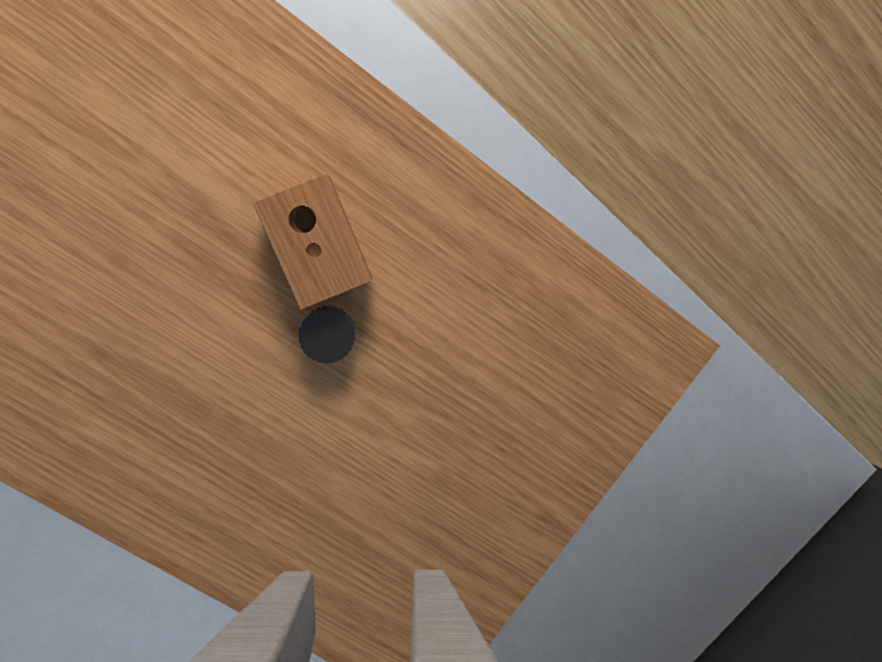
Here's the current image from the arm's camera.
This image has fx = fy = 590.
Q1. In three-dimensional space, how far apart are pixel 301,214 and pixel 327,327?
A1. 9.1 cm.

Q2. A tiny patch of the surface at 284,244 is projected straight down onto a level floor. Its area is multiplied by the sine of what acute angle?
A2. 90°.

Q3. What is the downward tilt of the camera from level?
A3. 79°.

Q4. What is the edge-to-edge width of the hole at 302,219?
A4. 2.0 cm.

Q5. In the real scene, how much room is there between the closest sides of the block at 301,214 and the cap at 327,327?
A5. 0.6 cm.

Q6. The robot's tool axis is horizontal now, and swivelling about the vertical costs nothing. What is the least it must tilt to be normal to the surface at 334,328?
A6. 90°.

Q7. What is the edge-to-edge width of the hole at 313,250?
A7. 1.1 cm.

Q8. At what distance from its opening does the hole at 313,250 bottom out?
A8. 0.5 cm.

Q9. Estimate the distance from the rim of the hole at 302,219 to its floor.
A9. 2.9 cm.

